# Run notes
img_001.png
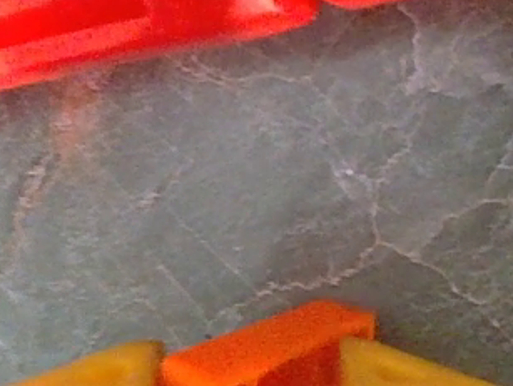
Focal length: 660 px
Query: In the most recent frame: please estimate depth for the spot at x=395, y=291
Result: 9.8 cm
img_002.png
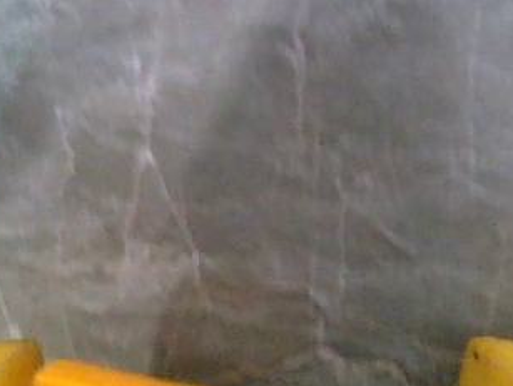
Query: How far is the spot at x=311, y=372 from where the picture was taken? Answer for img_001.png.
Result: 8.6 cm
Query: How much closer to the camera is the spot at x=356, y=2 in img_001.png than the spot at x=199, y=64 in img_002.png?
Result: 2.9 cm
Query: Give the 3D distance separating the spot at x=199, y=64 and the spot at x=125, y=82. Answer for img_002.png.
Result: 1.1 cm
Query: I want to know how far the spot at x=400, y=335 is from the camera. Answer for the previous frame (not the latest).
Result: 9.9 cm
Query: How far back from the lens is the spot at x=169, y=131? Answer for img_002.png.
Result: 9.5 cm
